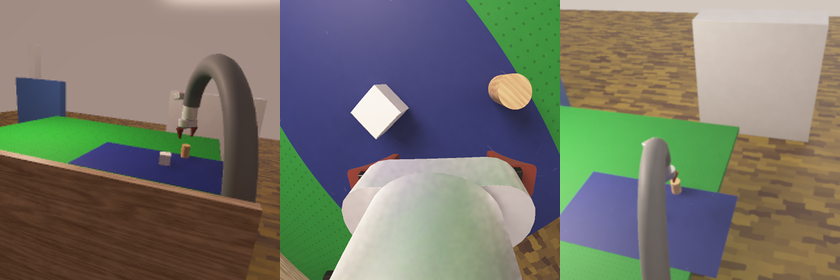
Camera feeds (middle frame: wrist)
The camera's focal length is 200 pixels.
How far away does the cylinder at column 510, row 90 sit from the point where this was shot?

181mm

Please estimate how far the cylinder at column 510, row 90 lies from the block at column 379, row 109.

139mm

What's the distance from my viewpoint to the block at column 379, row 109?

218mm

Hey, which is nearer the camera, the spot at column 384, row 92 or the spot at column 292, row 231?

The spot at column 384, row 92

